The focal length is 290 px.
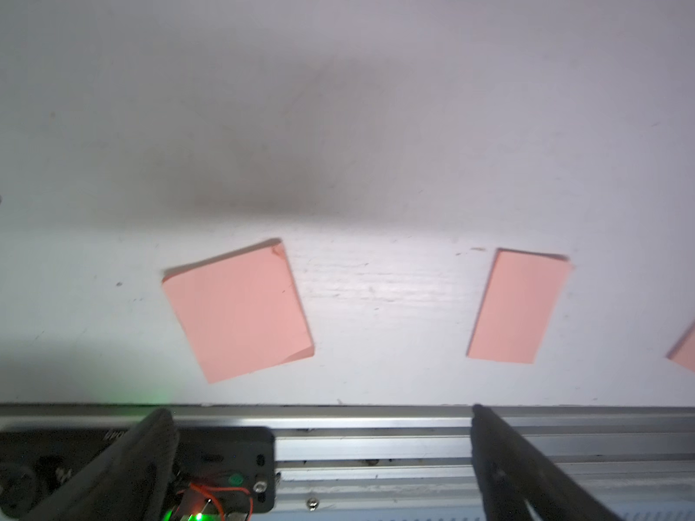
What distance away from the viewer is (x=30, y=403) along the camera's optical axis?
0.628 ft

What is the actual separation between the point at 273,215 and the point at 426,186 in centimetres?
9.5

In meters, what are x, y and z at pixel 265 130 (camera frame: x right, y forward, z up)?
(-0.047, 0.161, 0.069)

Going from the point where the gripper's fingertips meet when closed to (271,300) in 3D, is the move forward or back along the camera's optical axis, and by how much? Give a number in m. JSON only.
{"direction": "forward", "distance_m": 0.094}

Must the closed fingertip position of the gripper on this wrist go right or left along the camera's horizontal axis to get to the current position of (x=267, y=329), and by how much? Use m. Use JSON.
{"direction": "left", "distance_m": 0.048}

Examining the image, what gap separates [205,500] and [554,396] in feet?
0.92

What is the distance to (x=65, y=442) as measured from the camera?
192 millimetres

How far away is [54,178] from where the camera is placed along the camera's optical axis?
0.504 ft

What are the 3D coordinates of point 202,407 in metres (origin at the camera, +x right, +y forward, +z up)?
(-0.107, 0.209, -0.101)

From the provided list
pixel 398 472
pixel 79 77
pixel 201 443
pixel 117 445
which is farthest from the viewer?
pixel 398 472

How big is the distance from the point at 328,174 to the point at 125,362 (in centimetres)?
18.1

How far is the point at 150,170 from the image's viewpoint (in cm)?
15.9

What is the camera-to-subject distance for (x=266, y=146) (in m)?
0.16

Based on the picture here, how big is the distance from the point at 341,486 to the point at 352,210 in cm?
21.2

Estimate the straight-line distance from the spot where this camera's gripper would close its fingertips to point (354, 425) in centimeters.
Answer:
14.9

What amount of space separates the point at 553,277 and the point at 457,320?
7.1cm

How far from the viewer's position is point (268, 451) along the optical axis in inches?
8.52

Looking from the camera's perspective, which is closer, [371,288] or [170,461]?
[170,461]

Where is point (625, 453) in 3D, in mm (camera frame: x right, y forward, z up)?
(237, 269, -154)

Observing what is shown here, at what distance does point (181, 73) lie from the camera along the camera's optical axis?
0.15 m

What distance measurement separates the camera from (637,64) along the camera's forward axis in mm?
177

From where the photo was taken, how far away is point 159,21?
0.14 m

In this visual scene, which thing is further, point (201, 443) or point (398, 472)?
point (398, 472)

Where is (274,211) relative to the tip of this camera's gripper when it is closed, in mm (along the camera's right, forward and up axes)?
(-39, 79, 77)

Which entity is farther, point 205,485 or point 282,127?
point 205,485

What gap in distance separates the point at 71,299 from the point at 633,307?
1.266 ft

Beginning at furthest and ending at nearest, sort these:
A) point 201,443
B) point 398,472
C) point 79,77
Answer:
point 398,472, point 201,443, point 79,77
